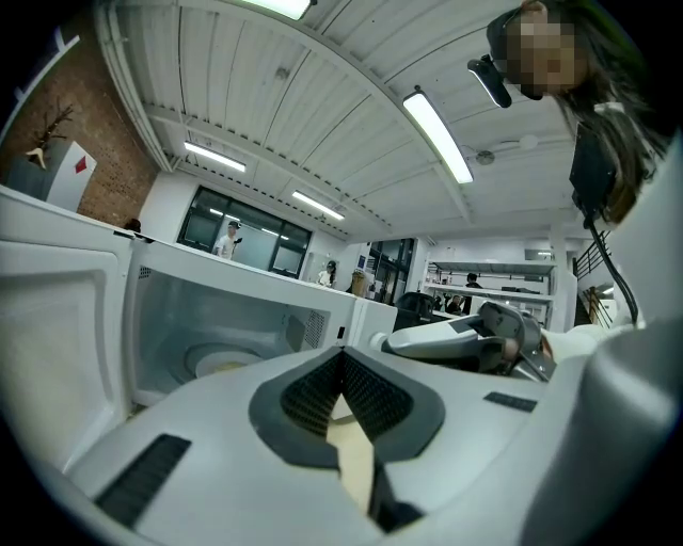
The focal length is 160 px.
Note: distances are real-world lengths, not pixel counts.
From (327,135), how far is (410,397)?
8.290 feet

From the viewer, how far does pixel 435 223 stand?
9.781 feet

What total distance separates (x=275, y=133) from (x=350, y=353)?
284.4 centimetres

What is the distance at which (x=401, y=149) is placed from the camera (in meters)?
1.684

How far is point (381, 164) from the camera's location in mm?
2050

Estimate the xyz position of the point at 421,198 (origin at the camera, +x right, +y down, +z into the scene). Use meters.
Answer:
(1.371, -1.270, 2.507)

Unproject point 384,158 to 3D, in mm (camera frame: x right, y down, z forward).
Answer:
(585, -1564, 1917)

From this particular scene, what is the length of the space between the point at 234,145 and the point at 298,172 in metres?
1.163

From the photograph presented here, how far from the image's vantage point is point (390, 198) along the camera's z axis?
2793mm

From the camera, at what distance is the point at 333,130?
1658mm

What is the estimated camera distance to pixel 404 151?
5.572 ft

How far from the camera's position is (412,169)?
1.936 metres

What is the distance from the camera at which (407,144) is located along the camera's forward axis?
1577 mm

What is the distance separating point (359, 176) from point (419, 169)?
98.1 cm

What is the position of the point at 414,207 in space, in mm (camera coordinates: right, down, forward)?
(1379, -1227, 2805)

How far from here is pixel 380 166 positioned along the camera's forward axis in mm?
2095
